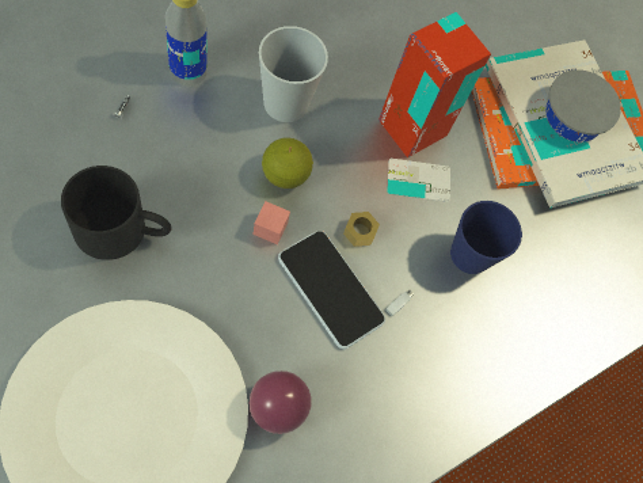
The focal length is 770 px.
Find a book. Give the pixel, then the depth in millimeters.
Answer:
[552,152], 1046 millimeters

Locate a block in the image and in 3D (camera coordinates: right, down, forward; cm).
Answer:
[271,223], at (-6.1, -2.2, 95.0)

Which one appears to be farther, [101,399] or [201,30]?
[201,30]

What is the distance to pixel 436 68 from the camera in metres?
0.886

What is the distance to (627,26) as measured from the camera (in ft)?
3.933

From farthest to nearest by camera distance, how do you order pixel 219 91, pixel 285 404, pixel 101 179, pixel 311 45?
pixel 219 91 > pixel 311 45 > pixel 101 179 > pixel 285 404

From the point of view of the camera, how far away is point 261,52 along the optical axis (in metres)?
0.955

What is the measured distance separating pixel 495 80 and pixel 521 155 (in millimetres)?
118

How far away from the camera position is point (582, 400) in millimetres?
1837

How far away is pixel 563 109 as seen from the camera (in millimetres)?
1029

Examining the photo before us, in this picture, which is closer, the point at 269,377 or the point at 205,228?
the point at 269,377

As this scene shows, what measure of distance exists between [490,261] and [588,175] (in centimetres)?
22.6

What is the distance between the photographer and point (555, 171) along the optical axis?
1.035 metres

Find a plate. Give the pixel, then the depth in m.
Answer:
(122, 421), 0.865 m

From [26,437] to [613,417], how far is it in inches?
56.63

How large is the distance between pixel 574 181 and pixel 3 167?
737 millimetres

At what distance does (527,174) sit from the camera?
104.7 cm

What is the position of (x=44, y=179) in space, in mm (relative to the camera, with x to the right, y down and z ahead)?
(-343, -76, 970)

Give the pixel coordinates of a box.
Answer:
[433, 83]

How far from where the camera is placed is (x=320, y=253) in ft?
3.184

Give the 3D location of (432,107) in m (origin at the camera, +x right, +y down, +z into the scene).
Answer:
(0.135, -0.163, 0.938)
